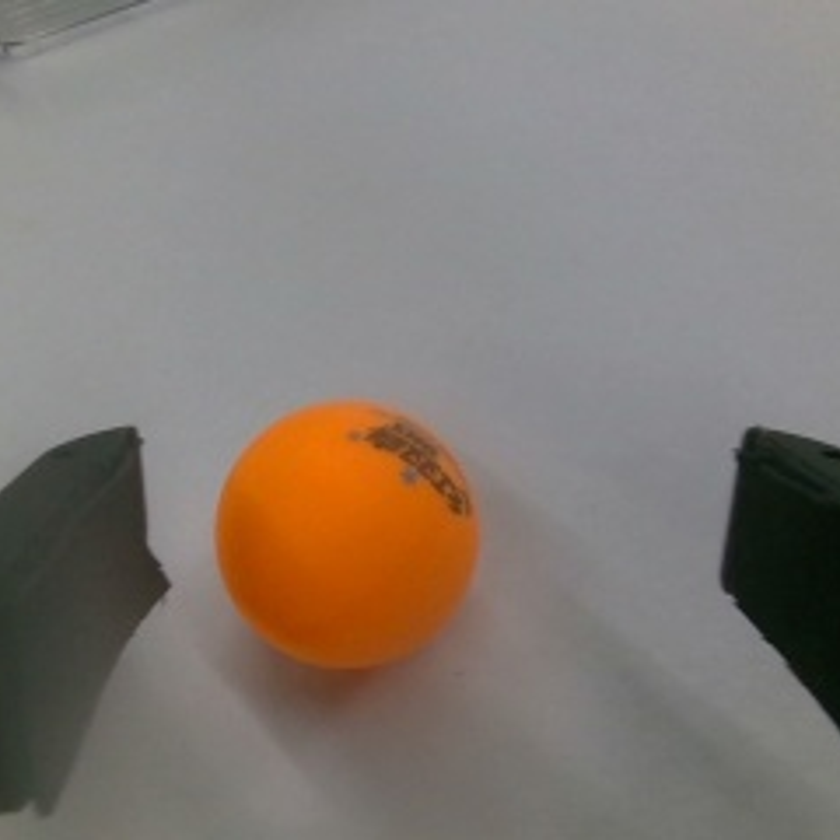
What's the distance from my viewpoint to the orange ball at pixel column 348, row 533?
Answer: 10.5 centimetres
How much is the width of the orange ball at pixel column 348, row 533?
Answer: 3.9 centimetres
